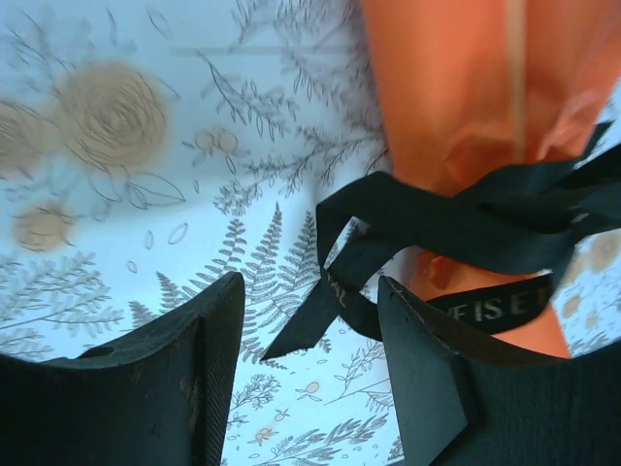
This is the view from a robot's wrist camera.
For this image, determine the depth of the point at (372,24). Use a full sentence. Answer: The point at (372,24) has a depth from the camera of 15.7 cm.
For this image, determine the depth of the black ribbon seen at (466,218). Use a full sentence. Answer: The black ribbon seen at (466,218) has a depth from the camera of 14.6 cm.
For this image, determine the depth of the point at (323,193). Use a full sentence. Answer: The point at (323,193) has a depth from the camera of 20.4 cm.
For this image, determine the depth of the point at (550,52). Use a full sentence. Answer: The point at (550,52) has a depth from the camera of 16.8 cm.
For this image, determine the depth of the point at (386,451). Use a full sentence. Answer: The point at (386,451) has a depth from the camera of 28.7 cm.
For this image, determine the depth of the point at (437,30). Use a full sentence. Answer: The point at (437,30) has a depth from the camera of 14.9 cm.
